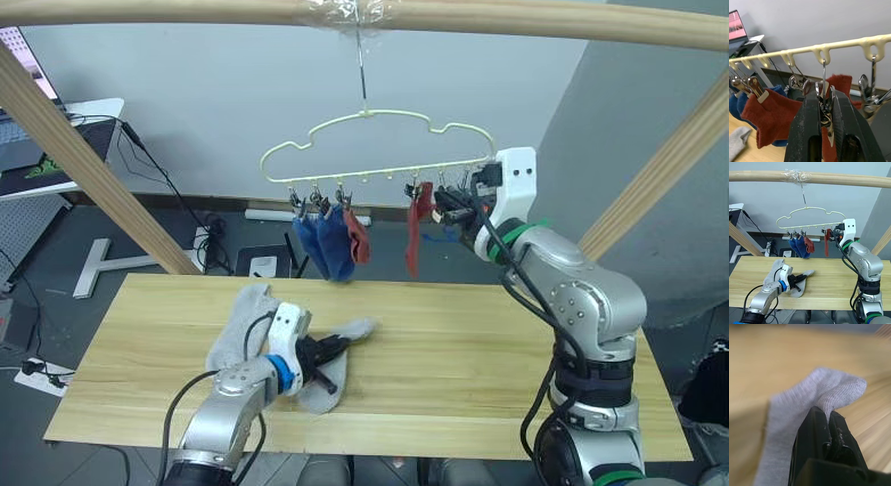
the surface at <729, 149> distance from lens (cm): 37
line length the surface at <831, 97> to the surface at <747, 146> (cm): 38
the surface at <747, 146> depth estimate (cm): 37
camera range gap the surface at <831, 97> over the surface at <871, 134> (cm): 3
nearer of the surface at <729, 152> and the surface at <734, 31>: surface at <729, 152>
